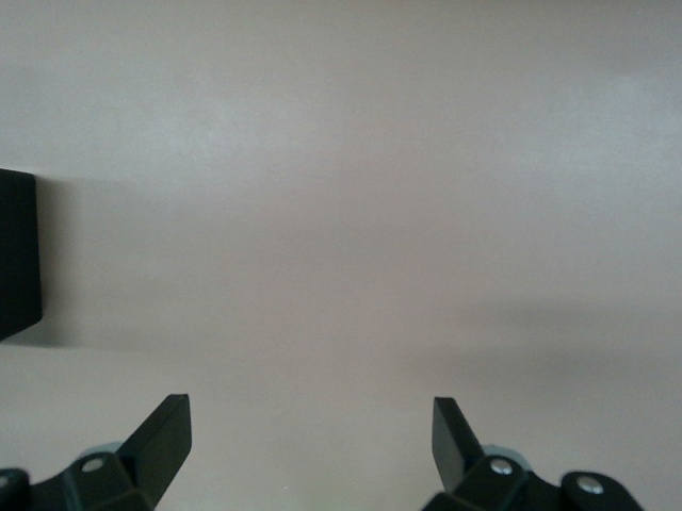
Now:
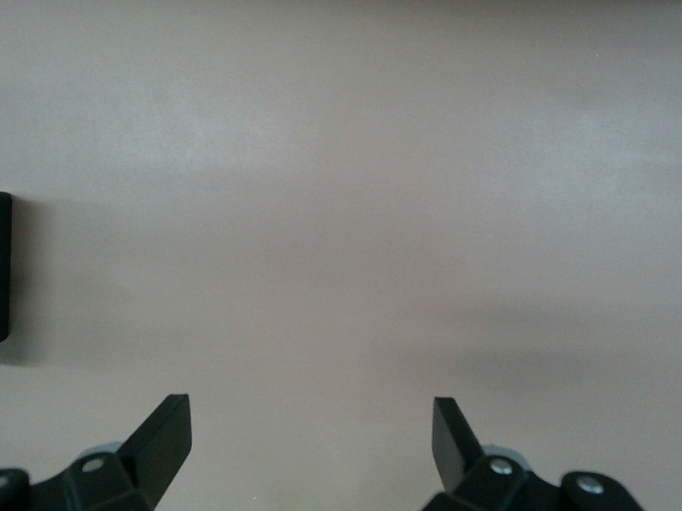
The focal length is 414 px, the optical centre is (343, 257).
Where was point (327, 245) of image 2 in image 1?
[354, 226]
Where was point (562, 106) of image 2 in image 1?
[599, 71]
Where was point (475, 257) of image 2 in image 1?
[509, 234]
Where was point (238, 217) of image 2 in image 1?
[262, 200]
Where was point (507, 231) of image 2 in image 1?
[543, 206]
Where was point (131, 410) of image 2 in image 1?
[159, 399]
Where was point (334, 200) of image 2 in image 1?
[360, 179]
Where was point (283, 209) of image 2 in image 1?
[308, 190]
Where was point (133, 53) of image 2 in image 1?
[153, 36]
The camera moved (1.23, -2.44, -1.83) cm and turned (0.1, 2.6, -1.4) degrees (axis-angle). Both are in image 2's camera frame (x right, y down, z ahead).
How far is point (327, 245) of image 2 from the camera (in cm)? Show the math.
In image 1: (354, 226)
Lens distortion: small
Corrected for the turn = (354, 226) rotated by (-0.1, -2.6, 1.4) degrees = (336, 227)
Parallax in y = 227 - 245 = -18 px
Pixels from centre = 227 - 257 = -30 px
Depth = (focal length * move down - pixels from centre * move ahead) / parallax = (414 * (-2.44) - (-30) * (-1.83)) / (-18) = (-1010.16 - 54.9) / (-18) = -1065.06 / (-18) = 59.2 cm
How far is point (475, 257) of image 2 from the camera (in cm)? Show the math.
In image 1: (509, 234)
Lens distortion: small
Corrected for the turn = (509, 234) rotated by (-0.1, -2.6, 1.4) degrees = (488, 239)
Parallax in y = 239 - 257 = -18 px
Pixels from centre = 239 - 257 = -18 px
Depth = (focal length * move down - pixels from centre * move ahead) / parallax = (414 * (-2.44) - (-18) * (-1.83)) / (-18) = (-1010.16 - 32.94) / (-18) = -1043.1 / (-18) = 57.9 cm
